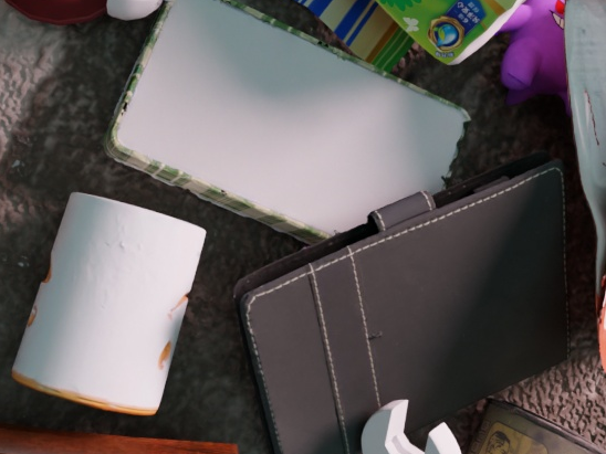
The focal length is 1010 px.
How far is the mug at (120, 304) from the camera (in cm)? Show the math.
Endpoints: (137, 205), (81, 403)
Actual size: about 11.5 cm
Size in pixels = sqrt((137 - 81)^2 + (403 - 205)^2) = 206 px
Distance from the camera = focal length * actual size / size in pixels = 1010 * 11.5 / 206 = 56.4 cm
